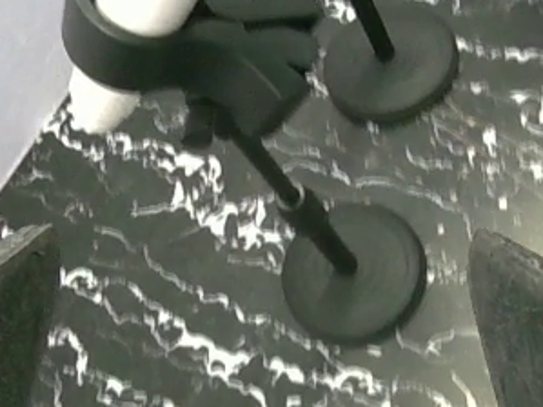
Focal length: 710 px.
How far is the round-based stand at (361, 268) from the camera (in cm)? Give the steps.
Actual size ≈ 10.9 cm
Edges: (303, 327), (406, 224)
Size in pixels = √((406 - 303)² + (327 - 224)²) = 146 px
Distance = focal length × actual size / size in pixels = 710 × 10.9 / 146 = 53.0 cm
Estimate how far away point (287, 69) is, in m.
0.27
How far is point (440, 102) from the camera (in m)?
0.58
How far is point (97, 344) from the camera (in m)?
0.59
